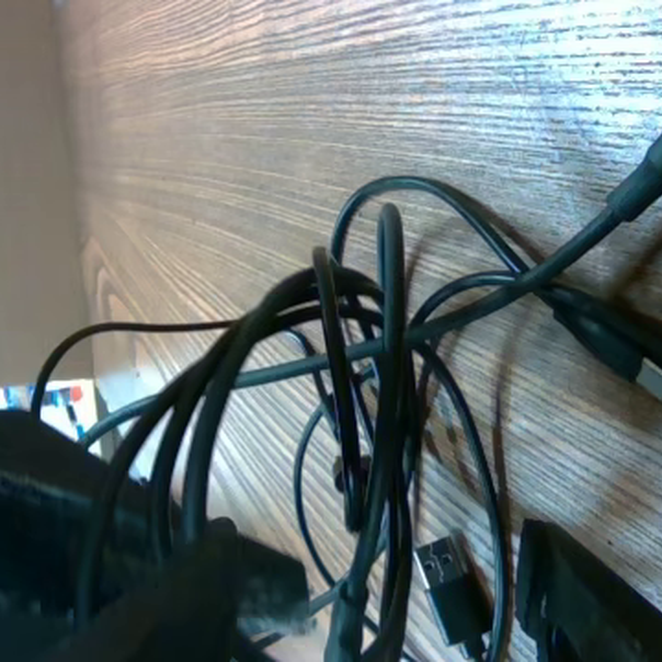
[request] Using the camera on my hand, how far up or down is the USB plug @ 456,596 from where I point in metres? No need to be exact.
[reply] down by 0.07 m
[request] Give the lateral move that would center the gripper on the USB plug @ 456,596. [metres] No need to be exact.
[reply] right by 0.02 m
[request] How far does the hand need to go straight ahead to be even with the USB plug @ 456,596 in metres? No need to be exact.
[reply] 0.06 m
